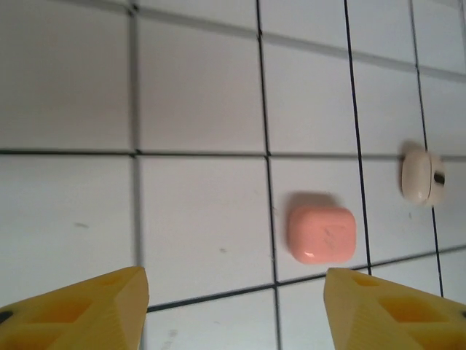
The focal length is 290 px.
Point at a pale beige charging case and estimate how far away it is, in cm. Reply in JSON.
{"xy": [423, 171], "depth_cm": 27.0}
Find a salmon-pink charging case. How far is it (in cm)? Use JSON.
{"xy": [321, 232], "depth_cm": 21.7}
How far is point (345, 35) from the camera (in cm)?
27.7
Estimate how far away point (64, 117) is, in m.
0.175
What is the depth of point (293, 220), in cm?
22.4
